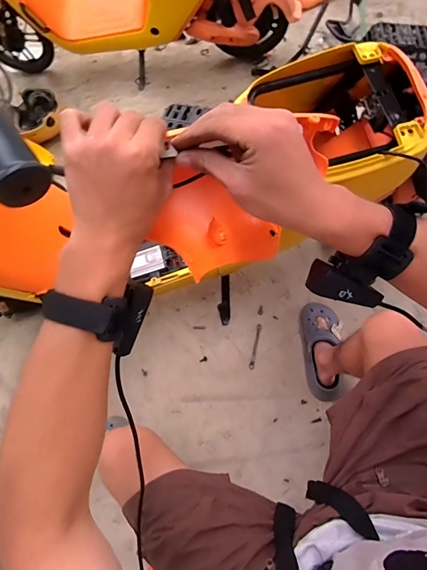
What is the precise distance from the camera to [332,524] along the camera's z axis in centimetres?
49.7

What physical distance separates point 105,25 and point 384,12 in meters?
1.530

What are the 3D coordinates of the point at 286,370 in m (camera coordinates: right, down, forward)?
(0.209, 0.245, 1.037)

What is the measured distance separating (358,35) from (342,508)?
2305 mm

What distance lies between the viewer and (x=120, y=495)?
53.4cm

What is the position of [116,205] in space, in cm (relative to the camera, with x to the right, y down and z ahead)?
(-7.5, -6.2, 28.1)

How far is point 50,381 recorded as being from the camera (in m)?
0.270

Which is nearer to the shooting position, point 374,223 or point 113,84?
point 374,223

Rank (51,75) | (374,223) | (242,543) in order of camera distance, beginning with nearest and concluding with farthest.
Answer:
(374,223), (242,543), (51,75)

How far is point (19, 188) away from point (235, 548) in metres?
0.511

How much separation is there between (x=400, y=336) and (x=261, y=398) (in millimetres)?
513

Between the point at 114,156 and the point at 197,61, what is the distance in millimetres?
1962

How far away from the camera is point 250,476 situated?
91.1 centimetres

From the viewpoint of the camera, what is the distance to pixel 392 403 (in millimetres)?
541

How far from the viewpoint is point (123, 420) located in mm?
985

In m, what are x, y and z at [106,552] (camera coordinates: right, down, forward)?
(-0.077, 0.193, 0.261)

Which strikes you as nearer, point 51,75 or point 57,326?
point 57,326

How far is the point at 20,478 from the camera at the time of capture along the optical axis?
25.1 centimetres

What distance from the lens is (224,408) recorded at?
100.3 centimetres

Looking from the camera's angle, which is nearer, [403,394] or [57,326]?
[57,326]

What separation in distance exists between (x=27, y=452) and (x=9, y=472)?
17 millimetres

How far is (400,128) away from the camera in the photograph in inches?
25.33

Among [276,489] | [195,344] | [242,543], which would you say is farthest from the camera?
[195,344]
